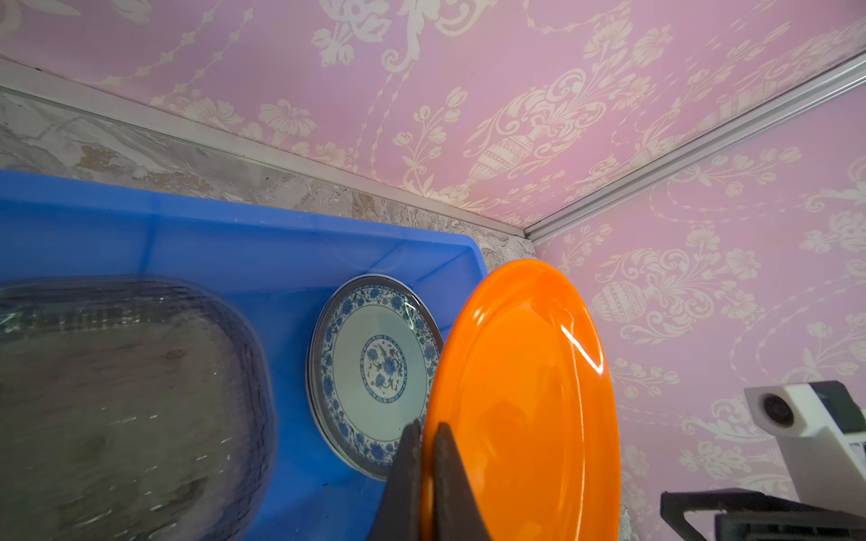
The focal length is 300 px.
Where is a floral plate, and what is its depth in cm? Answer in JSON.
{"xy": [374, 352], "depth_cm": 26.4}
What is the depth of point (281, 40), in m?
0.235
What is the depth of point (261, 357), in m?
0.188
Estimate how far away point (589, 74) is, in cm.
34.6
